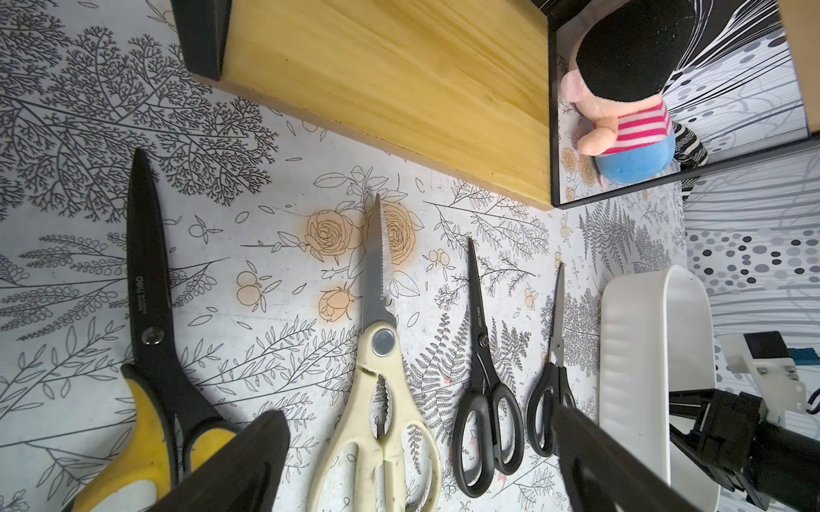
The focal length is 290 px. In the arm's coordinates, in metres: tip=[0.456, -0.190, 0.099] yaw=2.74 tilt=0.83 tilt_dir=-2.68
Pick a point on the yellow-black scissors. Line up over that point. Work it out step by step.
Yellow-black scissors: pixel (166, 397)
Going straight down, the gripper lands at: (329, 369)
Offset right in the picture ≈ -0.070 m
Offset up in the picture ≈ 0.001 m
Picture right, in the arm's axes = (cos(yaw), sin(yaw)) = (cos(2.74), sin(2.74)) = (-0.920, 0.391)
Picture up, in the arm's axes = (-sin(yaw), cos(yaw)) = (-0.391, -0.920)
Move = offset right * picture right + offset up * picture up = -0.070 * (-0.920, 0.391) + 0.001 * (-0.391, -0.920) = (0.064, -0.028) m
New position = tip + move = (0.456, -0.190) + (0.064, -0.028) = (0.520, -0.218) m
Length of the move = sqrt(0.064^2 + (-0.028)^2) = 0.070 m
Lined up before the move (within 0.02 m)? 0.070 >= 0.02, so no
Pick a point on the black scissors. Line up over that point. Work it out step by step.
Black scissors: pixel (553, 391)
Going straight down, the gripper lands at: (329, 369)
Offset right in the picture ≈ 0.207 m
Offset up in the picture ≈ -0.045 m
Picture right, in the arm's axes = (cos(yaw), sin(yaw)) = (cos(2.74), sin(2.74)) = (-0.920, 0.391)
Picture up, in the arm's axes = (-sin(yaw), cos(yaw)) = (-0.391, -0.920)
Move = offset right * picture right + offset up * picture up = 0.207 * (-0.920, 0.391) + (-0.045) * (-0.391, -0.920) = (-0.173, 0.122) m
New position = tip + move = (0.456, -0.190) + (-0.173, 0.122) = (0.283, -0.068) m
Length of the move = sqrt((-0.173)^2 + 0.122^2) = 0.212 m
Lined up before the move (within 0.02 m)? 0.212 >= 0.02, so no
